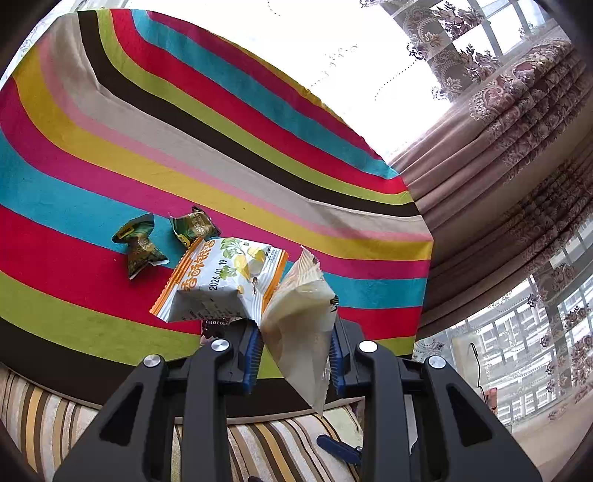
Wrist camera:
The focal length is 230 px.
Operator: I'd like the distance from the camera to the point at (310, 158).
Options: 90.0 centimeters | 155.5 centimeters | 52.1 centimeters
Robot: 52.1 centimeters
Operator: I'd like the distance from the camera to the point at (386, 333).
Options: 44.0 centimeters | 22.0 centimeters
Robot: 44.0 centimeters
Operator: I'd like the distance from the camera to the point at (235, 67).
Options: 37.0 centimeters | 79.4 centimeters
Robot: 37.0 centimeters
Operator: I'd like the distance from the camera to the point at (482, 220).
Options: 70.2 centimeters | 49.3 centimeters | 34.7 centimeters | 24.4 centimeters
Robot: 70.2 centimeters
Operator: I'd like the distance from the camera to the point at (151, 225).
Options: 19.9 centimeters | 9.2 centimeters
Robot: 19.9 centimeters
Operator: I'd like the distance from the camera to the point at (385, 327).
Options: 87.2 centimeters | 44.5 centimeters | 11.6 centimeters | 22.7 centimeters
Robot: 44.5 centimeters
